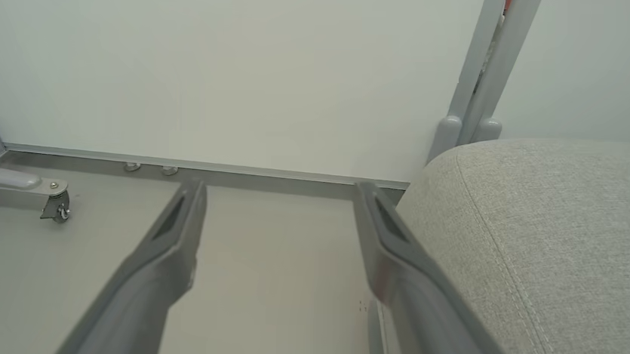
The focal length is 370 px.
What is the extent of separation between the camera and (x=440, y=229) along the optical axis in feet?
1.226

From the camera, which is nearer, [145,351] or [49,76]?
[145,351]

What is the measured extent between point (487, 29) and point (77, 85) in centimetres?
74.3

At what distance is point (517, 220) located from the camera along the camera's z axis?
0.331 meters

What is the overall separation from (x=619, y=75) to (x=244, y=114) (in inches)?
24.82

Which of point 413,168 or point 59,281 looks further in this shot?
point 413,168

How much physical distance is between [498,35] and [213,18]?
0.460 meters

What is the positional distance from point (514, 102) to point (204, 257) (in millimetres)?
613

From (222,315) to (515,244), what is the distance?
44.3cm

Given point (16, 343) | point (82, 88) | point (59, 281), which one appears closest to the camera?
point (16, 343)

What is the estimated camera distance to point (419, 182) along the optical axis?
0.456 meters

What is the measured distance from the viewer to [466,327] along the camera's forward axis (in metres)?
0.070

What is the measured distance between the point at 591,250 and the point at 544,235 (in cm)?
3.0

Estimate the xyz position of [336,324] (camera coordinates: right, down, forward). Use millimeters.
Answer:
(32, 232, 604)

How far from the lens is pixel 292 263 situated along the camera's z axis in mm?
689

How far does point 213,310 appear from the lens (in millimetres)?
596

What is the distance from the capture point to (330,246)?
2.394ft

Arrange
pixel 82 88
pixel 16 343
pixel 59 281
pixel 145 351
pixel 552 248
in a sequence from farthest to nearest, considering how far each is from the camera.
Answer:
pixel 82 88 → pixel 59 281 → pixel 16 343 → pixel 552 248 → pixel 145 351

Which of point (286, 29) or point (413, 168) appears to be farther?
point (413, 168)

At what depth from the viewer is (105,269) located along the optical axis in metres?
0.623

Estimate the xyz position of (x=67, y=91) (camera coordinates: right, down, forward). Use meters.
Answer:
(-0.495, -0.171, 0.678)

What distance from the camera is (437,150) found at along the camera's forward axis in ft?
2.389

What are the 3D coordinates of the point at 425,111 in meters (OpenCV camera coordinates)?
(0.195, -0.118, 0.693)
